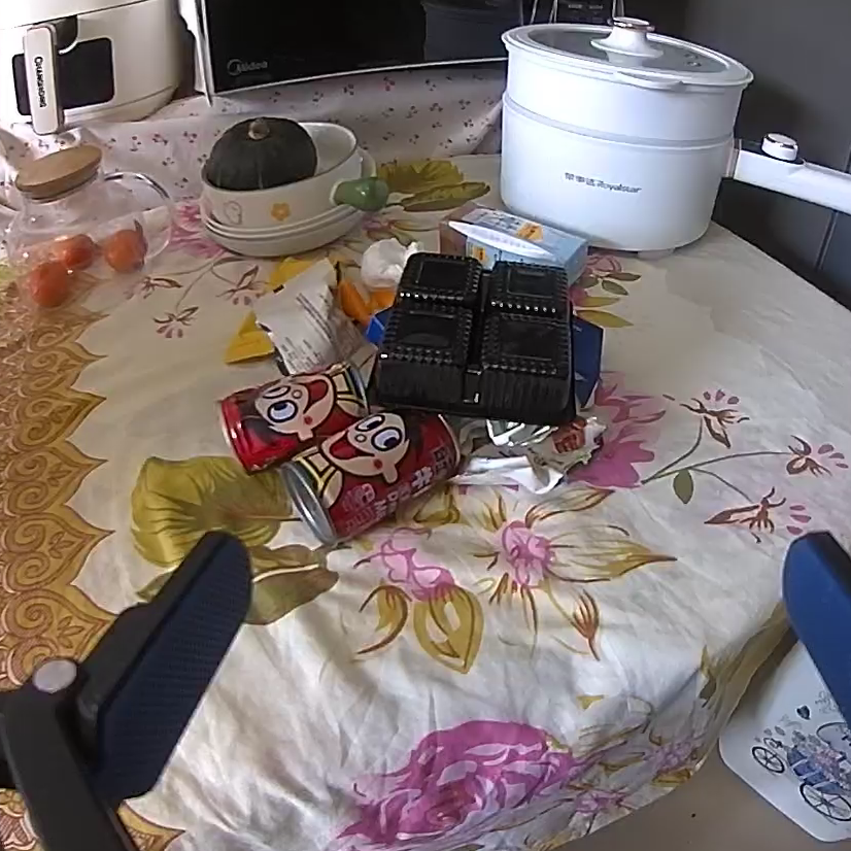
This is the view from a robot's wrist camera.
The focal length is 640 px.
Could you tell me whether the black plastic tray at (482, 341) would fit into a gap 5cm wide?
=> no
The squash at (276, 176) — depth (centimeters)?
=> ~49cm
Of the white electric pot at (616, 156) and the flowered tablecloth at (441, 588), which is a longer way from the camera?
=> the white electric pot
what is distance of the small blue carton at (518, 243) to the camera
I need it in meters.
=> ~0.50m
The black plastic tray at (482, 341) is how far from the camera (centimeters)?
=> ~34cm
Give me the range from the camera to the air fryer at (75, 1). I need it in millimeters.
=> ~458mm
